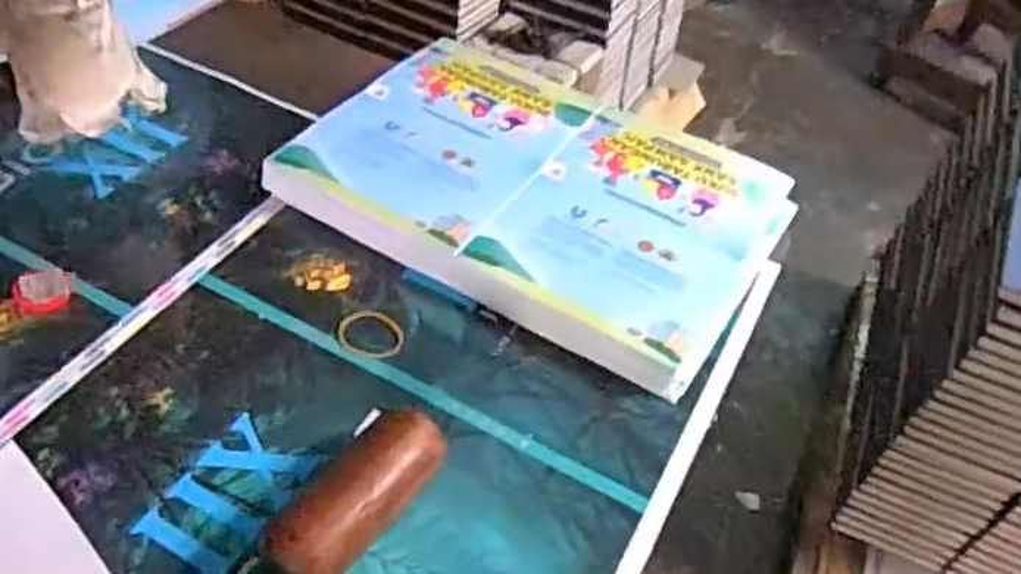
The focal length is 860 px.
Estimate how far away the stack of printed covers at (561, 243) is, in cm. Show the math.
Endpoints: (348, 98), (744, 301)
Real size ≈ 31.4 cm
Size in pixels = √((744 - 348)² + (301 - 98)²) = 445 px
Distance from the camera = focal length × real size / size in pixels = 860 × 31.4 / 445 = 60.7 cm
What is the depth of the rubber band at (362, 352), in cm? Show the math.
Endpoints: (335, 334), (405, 334)
Real size ≈ 4.2 cm
Size in pixels = 405 - 335 = 70 px
Distance from the camera = focal length × real size / size in pixels = 860 × 4.2 / 70 = 51.6 cm
